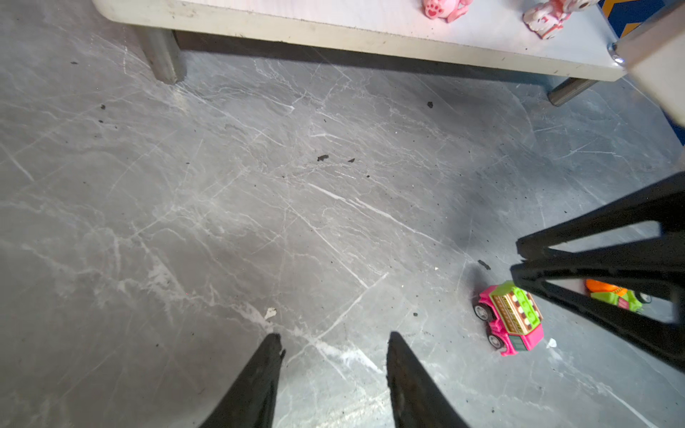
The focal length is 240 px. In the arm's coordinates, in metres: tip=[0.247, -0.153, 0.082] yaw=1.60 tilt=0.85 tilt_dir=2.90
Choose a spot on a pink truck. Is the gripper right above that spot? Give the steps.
Pink truck: at (507, 308)
Going straight down, the gripper lands at: (299, 329)
Error right in the image ≈ 0.149 m
Error up in the image ≈ 0.011 m
Image right, in the arm's axes = (cos(yaw), sin(yaw)) = (cos(1.60), sin(1.60)) = (-0.029, 1.000)
Image up, in the arm's axes = (-sin(yaw), cos(yaw)) = (-1.000, -0.029)
Move = error right * image right + error up * image up = 0.149 * (-0.029, 1.000) + 0.011 * (-1.000, -0.029) = (-0.015, 0.149) m
New position = tip + move = (0.247, -0.153) + (-0.015, 0.149) = (0.232, -0.004) m
Distance to move = sqrt((-0.015)^2 + 0.149^2) = 0.150 m
Lined up (within 0.02 m)? 0.150 >= 0.02, so no
